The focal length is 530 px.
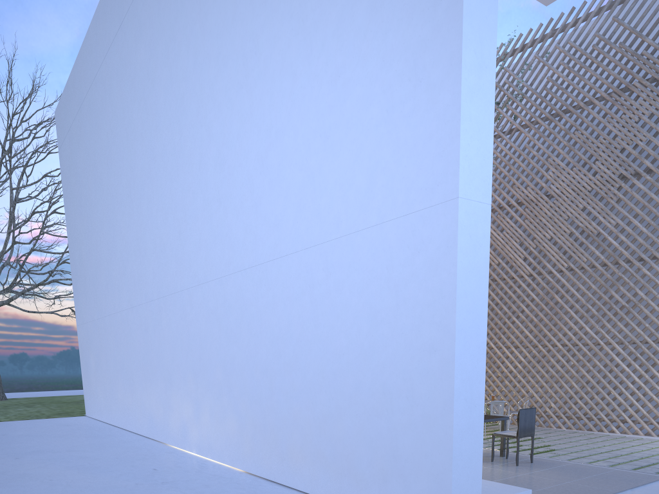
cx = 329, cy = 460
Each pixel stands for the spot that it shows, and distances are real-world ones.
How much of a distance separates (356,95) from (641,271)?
5.04 metres

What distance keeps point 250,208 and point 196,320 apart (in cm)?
117

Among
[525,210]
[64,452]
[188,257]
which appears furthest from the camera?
[525,210]

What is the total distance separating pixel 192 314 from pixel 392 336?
2.45 m

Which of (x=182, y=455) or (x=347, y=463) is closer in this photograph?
(x=347, y=463)

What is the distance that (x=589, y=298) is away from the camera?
17.9 ft

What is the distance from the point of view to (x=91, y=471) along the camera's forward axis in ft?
13.2

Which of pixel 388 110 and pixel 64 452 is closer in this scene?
pixel 388 110

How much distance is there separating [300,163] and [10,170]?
1193 centimetres

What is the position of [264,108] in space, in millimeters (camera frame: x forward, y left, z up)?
(3043, 372, 2021)

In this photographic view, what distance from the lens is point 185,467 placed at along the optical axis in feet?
13.4

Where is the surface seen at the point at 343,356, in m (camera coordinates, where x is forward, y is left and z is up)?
(2.72, -0.07, 0.53)

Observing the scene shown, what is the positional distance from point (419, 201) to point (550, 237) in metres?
4.19

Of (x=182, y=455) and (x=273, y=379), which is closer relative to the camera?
(x=273, y=379)

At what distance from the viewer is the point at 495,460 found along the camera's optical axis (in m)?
4.05

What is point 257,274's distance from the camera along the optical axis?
334cm

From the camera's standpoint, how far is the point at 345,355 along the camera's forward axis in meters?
2.71

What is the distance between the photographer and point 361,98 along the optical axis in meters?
2.38

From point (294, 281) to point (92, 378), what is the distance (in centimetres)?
569

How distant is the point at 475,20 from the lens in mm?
1935

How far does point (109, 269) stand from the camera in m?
6.19

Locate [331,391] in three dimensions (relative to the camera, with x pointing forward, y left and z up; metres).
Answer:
(2.85, -0.01, 0.37)

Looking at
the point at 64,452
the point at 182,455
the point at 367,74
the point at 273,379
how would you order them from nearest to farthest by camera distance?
the point at 367,74 → the point at 273,379 → the point at 182,455 → the point at 64,452
